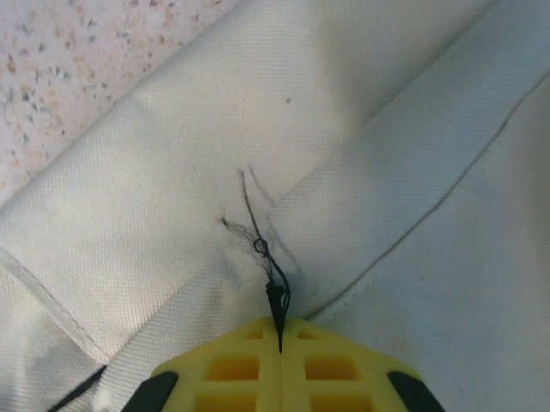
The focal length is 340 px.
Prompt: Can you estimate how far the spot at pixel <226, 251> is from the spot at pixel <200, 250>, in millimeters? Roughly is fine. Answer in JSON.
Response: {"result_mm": 8}

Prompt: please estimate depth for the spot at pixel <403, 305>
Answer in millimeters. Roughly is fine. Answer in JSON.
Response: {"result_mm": 102}

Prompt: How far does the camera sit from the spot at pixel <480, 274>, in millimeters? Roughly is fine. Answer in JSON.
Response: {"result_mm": 108}

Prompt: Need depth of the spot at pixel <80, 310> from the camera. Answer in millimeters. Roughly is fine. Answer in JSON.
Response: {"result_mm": 100}

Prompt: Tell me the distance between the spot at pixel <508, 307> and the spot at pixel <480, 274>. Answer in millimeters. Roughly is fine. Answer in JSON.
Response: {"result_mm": 15}

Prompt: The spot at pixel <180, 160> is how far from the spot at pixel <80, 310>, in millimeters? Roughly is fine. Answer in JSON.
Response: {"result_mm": 54}

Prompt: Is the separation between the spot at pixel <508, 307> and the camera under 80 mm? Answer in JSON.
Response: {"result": false}

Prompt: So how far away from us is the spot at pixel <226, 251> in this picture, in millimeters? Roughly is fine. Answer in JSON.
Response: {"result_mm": 103}

